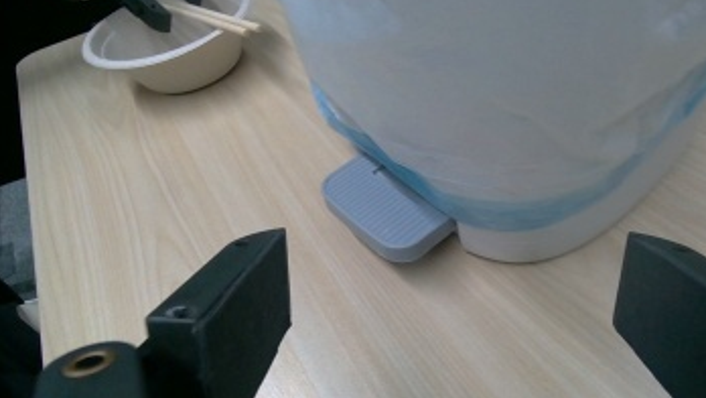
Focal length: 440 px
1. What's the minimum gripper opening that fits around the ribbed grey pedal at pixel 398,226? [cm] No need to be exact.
Approximately 3 cm
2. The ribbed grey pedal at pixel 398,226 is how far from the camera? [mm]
Approximately 196 mm
